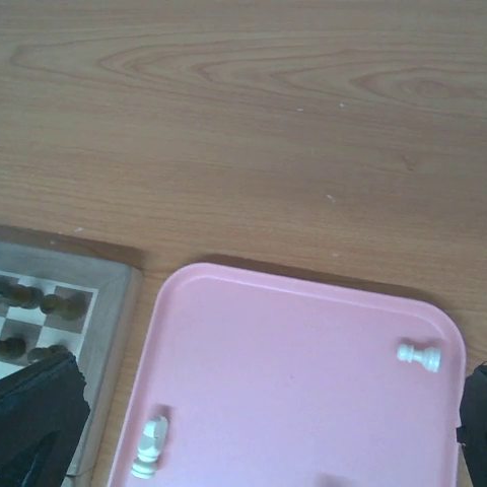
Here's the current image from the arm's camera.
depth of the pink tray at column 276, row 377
281 mm
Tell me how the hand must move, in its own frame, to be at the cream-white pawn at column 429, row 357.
103 mm right, 114 mm down and 137 mm forward
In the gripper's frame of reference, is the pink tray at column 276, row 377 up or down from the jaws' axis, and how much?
137 mm down
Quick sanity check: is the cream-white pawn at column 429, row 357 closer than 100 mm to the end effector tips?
nope
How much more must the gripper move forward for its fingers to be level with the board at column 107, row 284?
174 mm
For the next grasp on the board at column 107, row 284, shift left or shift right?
left
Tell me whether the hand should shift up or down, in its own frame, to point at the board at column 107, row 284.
down
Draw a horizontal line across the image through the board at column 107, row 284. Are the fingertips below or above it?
below
